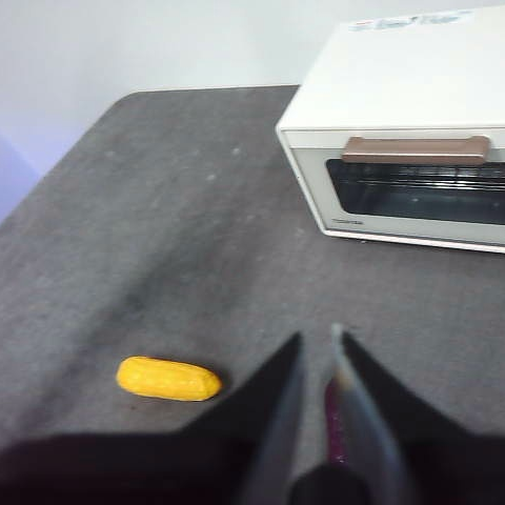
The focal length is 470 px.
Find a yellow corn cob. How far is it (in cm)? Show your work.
Pixel: (142, 376)
Opposite edges: (117, 372), (220, 388)
Span in pixels = sqrt((220 - 117)**2 + (388 - 372)**2) = 104 px
True span ~ 12.6 cm
Depth = focal length * true span / span in pixels = 470 * 12.6 / 104 = 56.9 cm
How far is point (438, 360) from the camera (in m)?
0.50
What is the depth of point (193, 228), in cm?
74.6
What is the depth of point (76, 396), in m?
0.60
